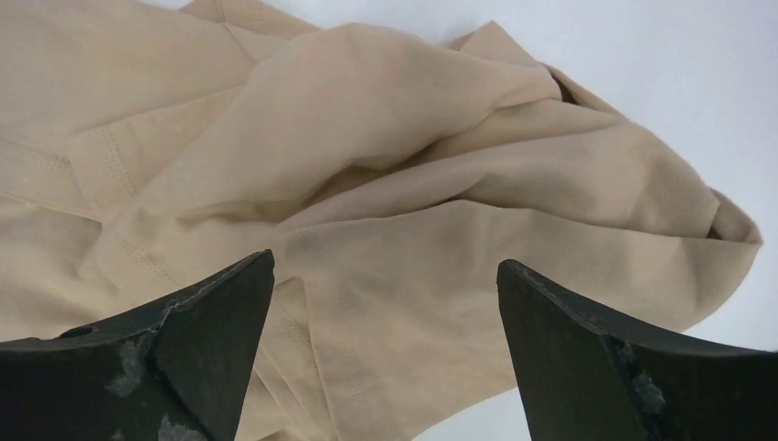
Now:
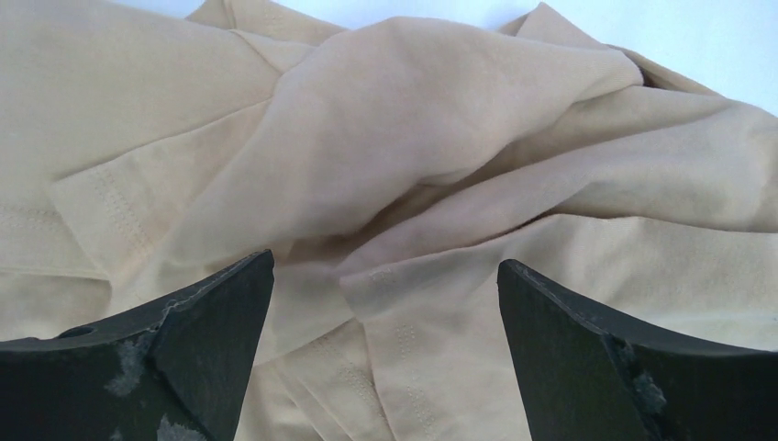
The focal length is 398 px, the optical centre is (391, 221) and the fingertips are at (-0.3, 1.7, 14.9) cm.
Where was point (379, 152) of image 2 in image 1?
[322, 136]
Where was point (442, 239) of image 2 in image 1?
[364, 210]
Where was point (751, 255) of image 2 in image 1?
[611, 248]
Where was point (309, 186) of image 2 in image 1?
[262, 158]
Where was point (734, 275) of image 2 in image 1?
[598, 263]
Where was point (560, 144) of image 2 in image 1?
[480, 142]
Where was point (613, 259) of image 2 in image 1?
[508, 243]
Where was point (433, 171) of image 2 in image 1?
[363, 155]
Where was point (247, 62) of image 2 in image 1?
[230, 51]
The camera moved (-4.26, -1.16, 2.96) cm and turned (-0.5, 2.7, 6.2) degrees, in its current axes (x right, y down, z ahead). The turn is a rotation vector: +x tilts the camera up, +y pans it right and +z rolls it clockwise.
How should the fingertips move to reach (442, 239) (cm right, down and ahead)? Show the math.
Match in image 1: (364, 210)
Lens distortion: small
Without the rotation = (364, 210) rotated by (0.5, -2.7, -6.2) degrees = (344, 210)
Shift in x = 344 - 442 = -98 px
Pixels from centre = 344 - 391 = -47 px
Depth = (focal length * move right - pixels from centre * move ahead) / shift = (398 * (-4.26) - (-47) * 2.96) / (-98) = (-1695.48 - (-139.12)) / (-98) = -1556.36 / (-98) = 15.9 cm
Right of the camera = (x - centre x) * depth / focal length = (442 - 391) * 15.9 / 398 = 2.0 cm
Down from the camera = (y - centre y) * depth / focal length = (239 - 221) * 15.9 / 398 = 0.7 cm
Offset = (right, down, depth) - fingertips = (2.0, 0.7, 15.9) - (-0.3, 1.7, 14.9) = (2.3, -1.0, 1.0) cm
Is that point where the fingertips would close? maybe
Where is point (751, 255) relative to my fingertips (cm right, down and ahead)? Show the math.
Match in image 1: (611, 248)
Lens distortion: small
Without the rotation = (611, 248) rotated by (0.5, -2.7, -6.2) degrees = (588, 222)
Shift in x = 588 - 751 = -163 px
Pixels from centre = 588 - 391 = 197 px
Depth = (focal length * move right - pixels from centre * move ahead) / shift = (398 * (-4.26) - 197 * 2.96) / (-163) = (-1695.48 - 583.12) / (-163) = -2278.6 / (-163) = 14.0 cm
Right of the camera ~ 12.9 cm
Down from the camera ~ 1.2 cm
Offset = (right, down, depth) - fingertips = (12.9, 1.2, 14.0) - (-0.3, 1.7, 14.9) = (13.2, -0.5, -0.9) cm
Is that point where the fingertips would close? no
